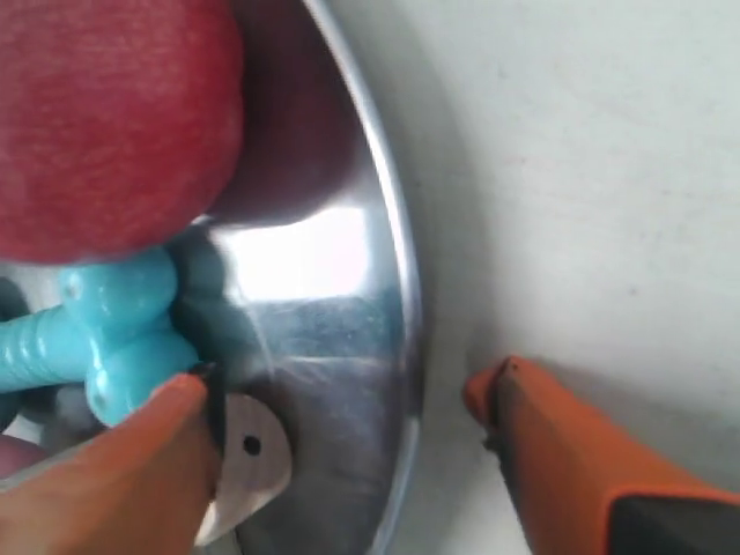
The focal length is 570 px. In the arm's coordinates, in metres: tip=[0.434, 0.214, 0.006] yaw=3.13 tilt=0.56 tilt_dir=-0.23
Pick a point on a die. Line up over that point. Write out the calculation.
Die: at (249, 464)
Going straight down, the gripper lands at: (380, 395)
Error right in the picture ≈ -0.025 m
Error up in the picture ≈ -0.017 m
Picture right, in the arm's axes = (cos(yaw), sin(yaw)) = (cos(3.13), sin(3.13)) = (-1.000, 0.012)
Picture up, in the arm's axes = (-sin(yaw), cos(yaw)) = (-0.012, -1.000)
Move = error right × picture right + error up × picture up = -0.025 × (-1.000, 0.012) + (-0.017) × (-0.012, -1.000) = (0.025, 0.017) m
New position = tip + move = (0.434, 0.214) + (0.025, 0.017) = (0.459, 0.231) m
Length of the move = √(0.025² + 0.017²) = 0.030 m
Lined up before the move (within 0.02 m)? 0.030 ≥ 0.02, so no
